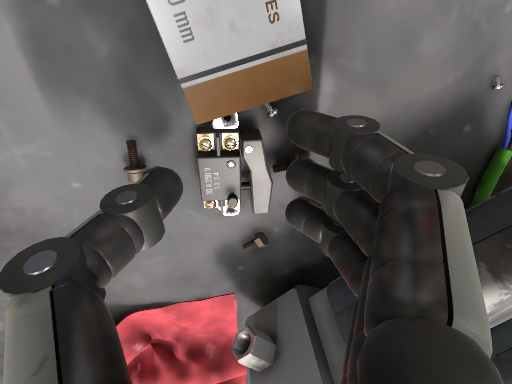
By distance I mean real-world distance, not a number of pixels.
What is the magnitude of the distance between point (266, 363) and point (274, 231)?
8.0cm

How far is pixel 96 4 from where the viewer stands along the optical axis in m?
0.118

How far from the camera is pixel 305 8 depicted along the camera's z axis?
128 millimetres

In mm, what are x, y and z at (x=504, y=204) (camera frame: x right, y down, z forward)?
(120, 6, 140)

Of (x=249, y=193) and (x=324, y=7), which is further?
(x=249, y=193)

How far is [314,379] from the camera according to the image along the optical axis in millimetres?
154

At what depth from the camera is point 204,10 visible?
9.7cm

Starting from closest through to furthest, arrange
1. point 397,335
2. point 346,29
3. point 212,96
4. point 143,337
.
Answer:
point 397,335 < point 212,96 < point 346,29 < point 143,337

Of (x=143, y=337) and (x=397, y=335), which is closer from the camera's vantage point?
(x=397, y=335)

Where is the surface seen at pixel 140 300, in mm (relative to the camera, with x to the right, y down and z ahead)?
(-88, 82, 221)

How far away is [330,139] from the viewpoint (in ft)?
0.343

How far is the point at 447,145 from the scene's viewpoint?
0.577ft

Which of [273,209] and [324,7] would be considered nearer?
[324,7]

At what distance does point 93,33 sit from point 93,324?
4.59 inches

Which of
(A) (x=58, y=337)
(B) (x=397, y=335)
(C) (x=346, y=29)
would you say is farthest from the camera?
(C) (x=346, y=29)

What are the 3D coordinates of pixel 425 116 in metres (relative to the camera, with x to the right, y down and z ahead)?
(0.095, -0.042, 0.163)

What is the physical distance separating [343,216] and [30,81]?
5.82 inches

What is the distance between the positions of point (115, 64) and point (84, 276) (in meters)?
0.095

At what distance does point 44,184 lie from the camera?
0.522 ft

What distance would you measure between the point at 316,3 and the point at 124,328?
0.239 meters

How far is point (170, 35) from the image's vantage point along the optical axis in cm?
10.0

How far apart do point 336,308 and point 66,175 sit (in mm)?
163

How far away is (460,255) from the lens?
0.052 metres
